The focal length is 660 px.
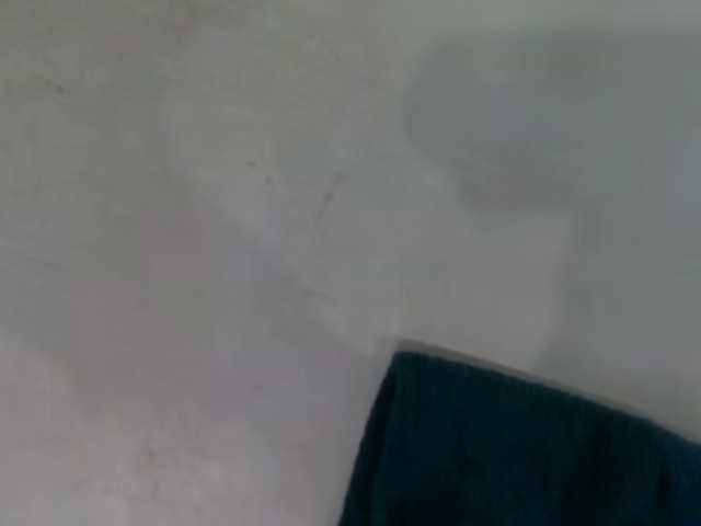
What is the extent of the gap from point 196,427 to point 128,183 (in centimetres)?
7.3

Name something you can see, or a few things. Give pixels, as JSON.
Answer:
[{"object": "rag", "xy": [515, 449]}]

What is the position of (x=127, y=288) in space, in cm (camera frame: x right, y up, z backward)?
(-6.6, -0.7, -19.1)

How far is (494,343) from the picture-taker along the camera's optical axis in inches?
8.02

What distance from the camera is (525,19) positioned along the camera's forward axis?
205 mm

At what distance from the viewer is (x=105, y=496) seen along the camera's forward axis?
0.192 m

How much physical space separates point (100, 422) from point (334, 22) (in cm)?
13.4

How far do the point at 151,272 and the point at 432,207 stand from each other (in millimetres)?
85

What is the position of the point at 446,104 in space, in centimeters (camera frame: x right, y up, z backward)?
(2.7, 4.9, -20.2)

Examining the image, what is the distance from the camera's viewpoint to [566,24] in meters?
0.207

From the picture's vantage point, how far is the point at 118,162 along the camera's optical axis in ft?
0.621

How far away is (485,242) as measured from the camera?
8.00 inches

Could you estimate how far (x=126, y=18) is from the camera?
7.40 inches

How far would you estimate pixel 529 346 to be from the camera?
8.07 inches

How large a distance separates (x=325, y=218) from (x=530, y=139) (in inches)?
2.67
